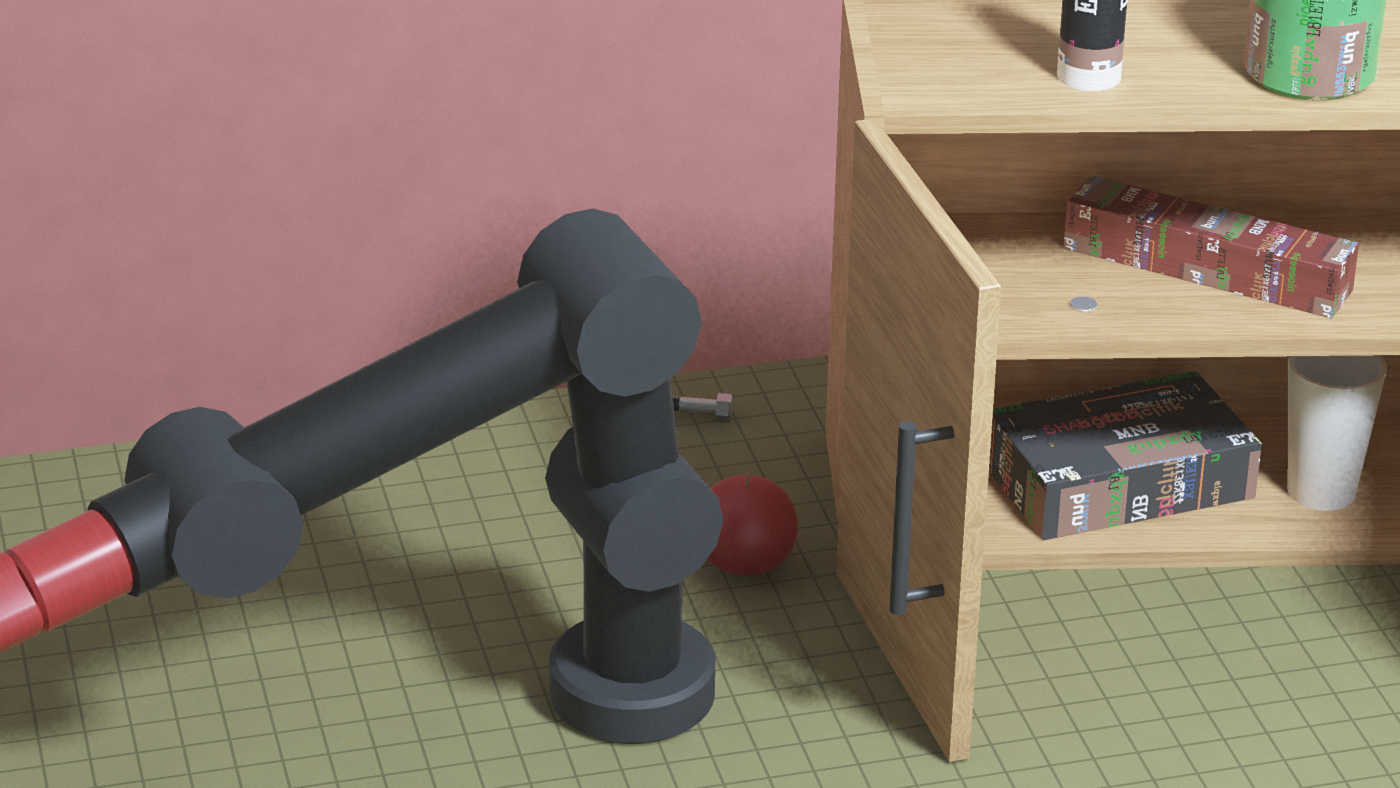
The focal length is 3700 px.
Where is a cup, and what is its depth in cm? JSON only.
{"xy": [1330, 425], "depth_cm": 260.7}
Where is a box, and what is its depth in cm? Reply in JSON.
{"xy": [1122, 455], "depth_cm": 262.2}
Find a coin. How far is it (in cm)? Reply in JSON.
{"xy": [1083, 304], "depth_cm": 254.8}
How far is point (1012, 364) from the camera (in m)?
2.73
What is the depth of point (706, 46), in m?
3.09
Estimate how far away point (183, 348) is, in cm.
311.5
